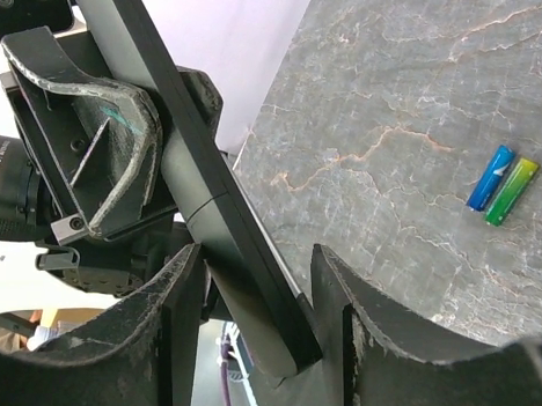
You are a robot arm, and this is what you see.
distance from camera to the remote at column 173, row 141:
13.6 centimeters
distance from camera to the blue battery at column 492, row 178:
28.1 centimeters
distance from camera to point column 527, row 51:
29.2 centimeters
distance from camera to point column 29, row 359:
4.0 centimeters
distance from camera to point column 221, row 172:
13.2 centimeters
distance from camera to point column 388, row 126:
39.1 centimeters
